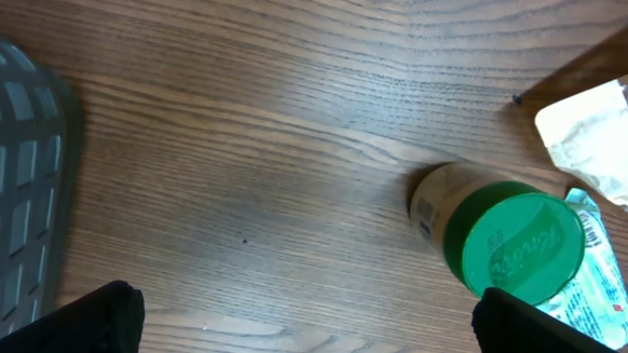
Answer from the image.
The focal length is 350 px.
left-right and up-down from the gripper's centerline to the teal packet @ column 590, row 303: right: 20.6 cm, then down: 11.8 cm
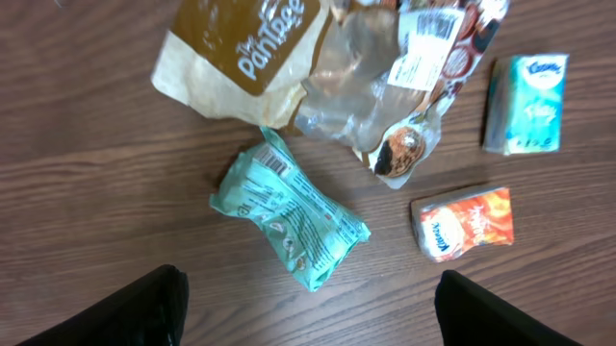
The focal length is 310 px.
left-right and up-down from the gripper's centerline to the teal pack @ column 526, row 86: right: 16.1 cm, then up: 2.9 cm
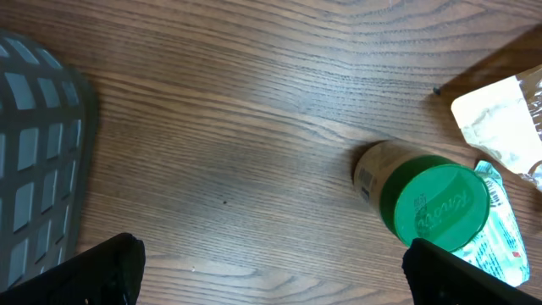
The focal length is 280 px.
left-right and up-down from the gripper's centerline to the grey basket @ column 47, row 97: left: 13.0 cm, then up: 3.1 cm
